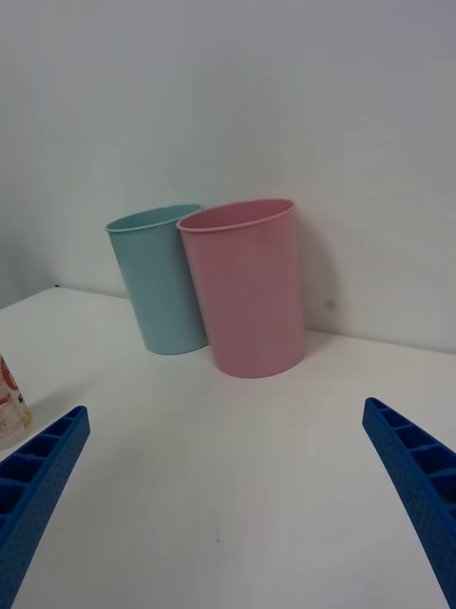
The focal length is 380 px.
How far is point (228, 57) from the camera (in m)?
0.51
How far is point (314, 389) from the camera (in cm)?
48.5
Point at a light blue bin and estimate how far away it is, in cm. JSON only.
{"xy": [152, 261], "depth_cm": 55.9}
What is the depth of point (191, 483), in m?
0.39
